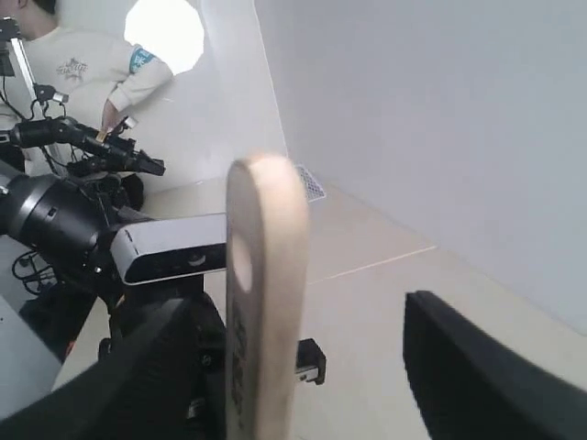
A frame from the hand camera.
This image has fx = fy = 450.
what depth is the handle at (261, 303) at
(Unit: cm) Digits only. 8.4
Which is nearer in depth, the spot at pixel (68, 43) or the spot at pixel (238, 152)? spot at pixel (68, 43)
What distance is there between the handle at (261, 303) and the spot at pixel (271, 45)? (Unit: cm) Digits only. 198.7
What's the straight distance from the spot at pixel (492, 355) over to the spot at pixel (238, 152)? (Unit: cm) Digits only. 211.1
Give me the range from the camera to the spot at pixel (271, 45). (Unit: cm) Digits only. 194.5
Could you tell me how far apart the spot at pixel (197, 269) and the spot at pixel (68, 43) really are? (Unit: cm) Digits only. 174.6
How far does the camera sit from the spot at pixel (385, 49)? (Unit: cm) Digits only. 90.6
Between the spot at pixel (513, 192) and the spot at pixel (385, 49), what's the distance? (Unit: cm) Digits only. 41.9
